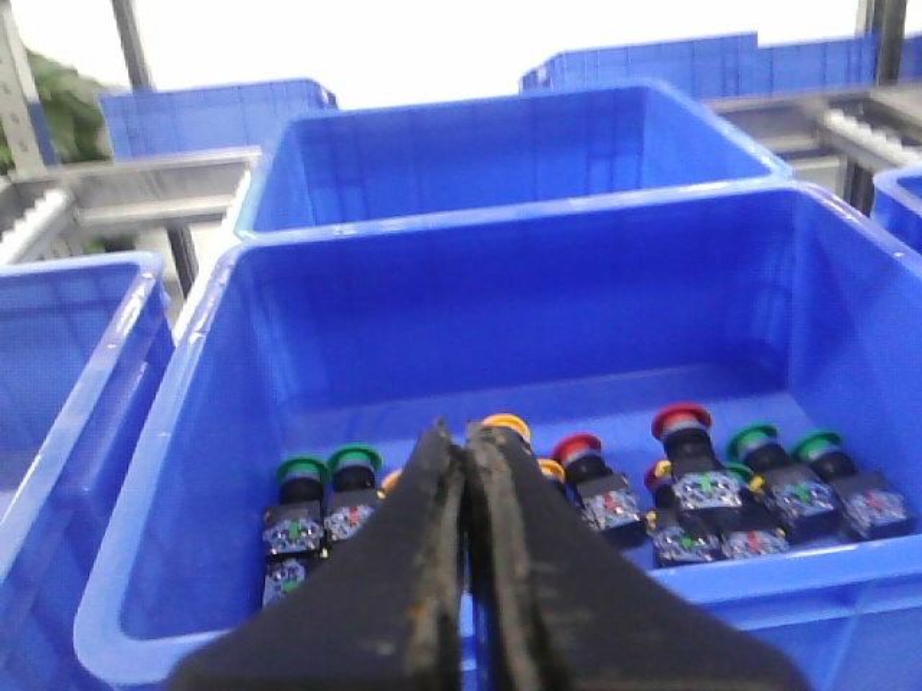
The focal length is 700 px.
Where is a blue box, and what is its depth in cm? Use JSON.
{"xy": [356, 166], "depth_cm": 81.3}
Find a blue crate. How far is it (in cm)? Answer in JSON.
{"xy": [84, 331], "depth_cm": 51.7}
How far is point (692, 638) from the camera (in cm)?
6.3
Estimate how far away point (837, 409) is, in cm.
50.2
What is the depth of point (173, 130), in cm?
145.9
